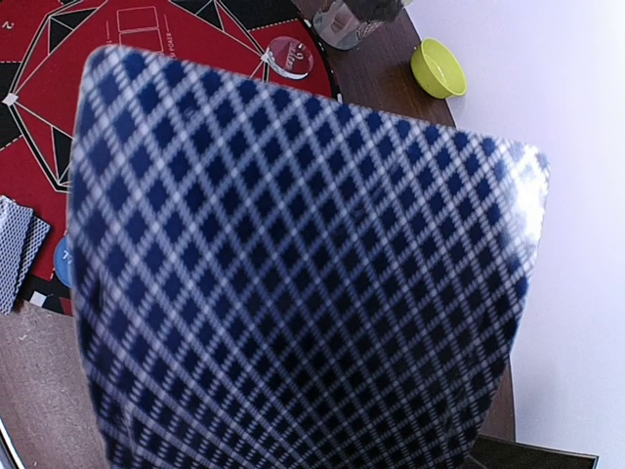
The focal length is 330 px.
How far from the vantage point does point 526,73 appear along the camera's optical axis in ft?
1.372

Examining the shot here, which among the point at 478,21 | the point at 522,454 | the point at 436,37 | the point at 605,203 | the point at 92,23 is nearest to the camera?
the point at 92,23

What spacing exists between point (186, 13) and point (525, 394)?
2.682ft

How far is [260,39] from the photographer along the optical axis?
13.97 inches

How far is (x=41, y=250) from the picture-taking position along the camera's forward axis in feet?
0.686

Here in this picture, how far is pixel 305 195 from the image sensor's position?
0.040 metres

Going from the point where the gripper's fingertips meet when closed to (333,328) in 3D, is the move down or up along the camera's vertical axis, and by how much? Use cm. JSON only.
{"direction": "up", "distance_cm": 4.1}

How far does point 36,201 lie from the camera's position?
0.694ft

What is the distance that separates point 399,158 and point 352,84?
42.7 centimetres

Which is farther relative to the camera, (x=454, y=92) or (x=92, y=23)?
(x=454, y=92)

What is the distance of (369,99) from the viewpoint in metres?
0.433

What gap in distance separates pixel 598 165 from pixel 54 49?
70.0 cm

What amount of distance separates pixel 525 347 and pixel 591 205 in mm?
279

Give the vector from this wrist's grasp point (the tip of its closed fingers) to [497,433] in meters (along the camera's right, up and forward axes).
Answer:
(0.338, -0.324, 0.389)

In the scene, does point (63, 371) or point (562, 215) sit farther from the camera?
point (562, 215)

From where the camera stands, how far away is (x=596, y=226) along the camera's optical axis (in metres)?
0.377

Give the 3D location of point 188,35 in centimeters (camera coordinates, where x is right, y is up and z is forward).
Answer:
(-14.3, 21.9, 30.7)

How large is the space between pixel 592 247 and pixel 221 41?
58.8 centimetres

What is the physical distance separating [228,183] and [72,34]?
37.4 cm

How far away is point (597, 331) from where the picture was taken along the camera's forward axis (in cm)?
38.7

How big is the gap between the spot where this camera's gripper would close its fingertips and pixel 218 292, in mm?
70

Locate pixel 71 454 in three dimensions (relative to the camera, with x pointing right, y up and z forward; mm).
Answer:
(-213, -193, 187)

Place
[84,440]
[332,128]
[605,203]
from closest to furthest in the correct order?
1. [332,128]
2. [84,440]
3. [605,203]

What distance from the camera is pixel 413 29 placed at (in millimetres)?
544

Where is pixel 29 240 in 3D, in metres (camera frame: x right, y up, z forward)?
(-0.235, -0.007, 0.201)

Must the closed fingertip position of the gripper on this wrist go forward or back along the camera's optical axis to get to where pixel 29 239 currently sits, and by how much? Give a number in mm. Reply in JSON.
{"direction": "forward", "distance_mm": 109}

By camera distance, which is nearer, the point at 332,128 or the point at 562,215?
the point at 332,128
